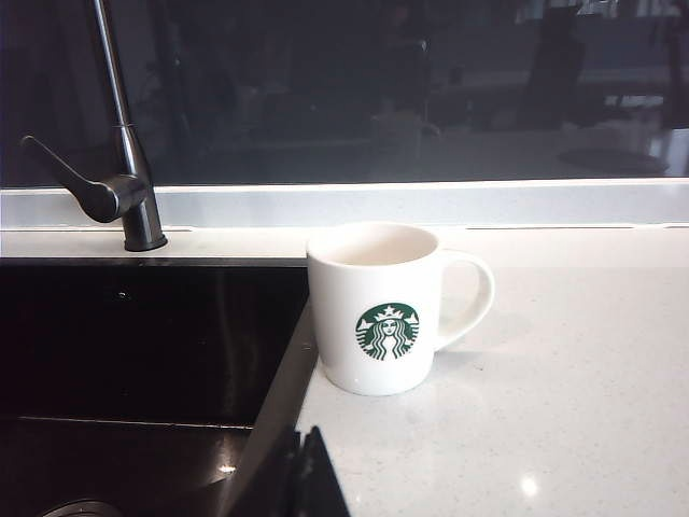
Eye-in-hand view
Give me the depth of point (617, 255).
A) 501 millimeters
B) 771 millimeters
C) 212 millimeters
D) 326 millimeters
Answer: A) 501 millimeters
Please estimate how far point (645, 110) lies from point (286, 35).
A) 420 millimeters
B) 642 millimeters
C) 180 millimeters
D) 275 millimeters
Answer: A) 420 millimeters
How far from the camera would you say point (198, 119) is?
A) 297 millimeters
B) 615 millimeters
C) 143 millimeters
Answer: B) 615 millimeters
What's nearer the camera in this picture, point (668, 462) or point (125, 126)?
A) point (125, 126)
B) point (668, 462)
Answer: B) point (668, 462)
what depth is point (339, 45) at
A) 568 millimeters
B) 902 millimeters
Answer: A) 568 millimeters
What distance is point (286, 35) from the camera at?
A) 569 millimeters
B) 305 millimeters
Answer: A) 569 millimeters
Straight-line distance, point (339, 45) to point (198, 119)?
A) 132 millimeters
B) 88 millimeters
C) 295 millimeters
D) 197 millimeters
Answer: D) 197 millimeters
